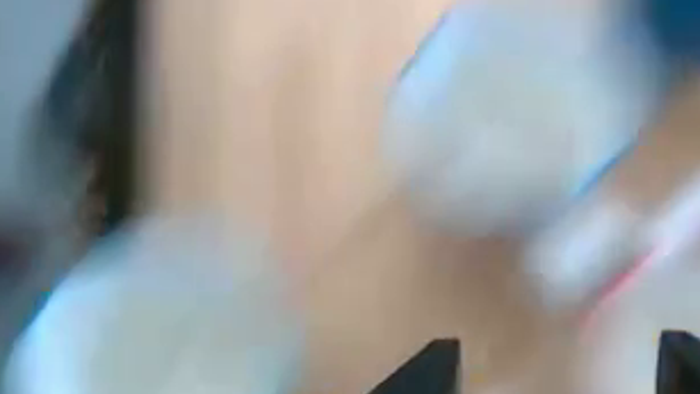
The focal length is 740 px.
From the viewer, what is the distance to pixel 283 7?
0.429m

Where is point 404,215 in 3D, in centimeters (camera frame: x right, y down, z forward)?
(2.8, 0.9, 37.4)

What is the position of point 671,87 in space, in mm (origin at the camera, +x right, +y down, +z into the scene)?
(166, -58, 364)

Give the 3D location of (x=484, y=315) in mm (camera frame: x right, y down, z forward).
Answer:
(63, 56, 341)

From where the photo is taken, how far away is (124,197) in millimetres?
419

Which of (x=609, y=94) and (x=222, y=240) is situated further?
(x=222, y=240)

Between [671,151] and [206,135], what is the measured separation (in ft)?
0.803

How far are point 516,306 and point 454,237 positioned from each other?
4.5 centimetres

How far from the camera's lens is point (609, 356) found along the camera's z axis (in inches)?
12.71

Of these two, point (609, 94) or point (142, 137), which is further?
point (142, 137)

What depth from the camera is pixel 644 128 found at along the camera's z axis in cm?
36.0

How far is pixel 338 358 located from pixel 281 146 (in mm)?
118

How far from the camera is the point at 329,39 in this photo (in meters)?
0.418

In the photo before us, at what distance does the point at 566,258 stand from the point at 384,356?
0.099m

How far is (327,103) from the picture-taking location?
0.408 metres

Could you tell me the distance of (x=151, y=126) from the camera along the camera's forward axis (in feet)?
1.398

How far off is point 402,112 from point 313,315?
116 millimetres

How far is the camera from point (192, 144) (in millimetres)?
418

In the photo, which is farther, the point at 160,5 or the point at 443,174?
the point at 160,5

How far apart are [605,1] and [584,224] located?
0.130 meters

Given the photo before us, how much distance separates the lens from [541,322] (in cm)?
33.3
